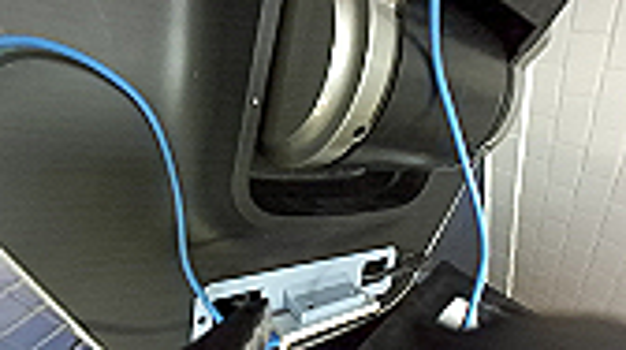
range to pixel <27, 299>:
47.8 centimetres
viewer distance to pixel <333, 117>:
16.3 centimetres
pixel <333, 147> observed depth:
17.4 centimetres
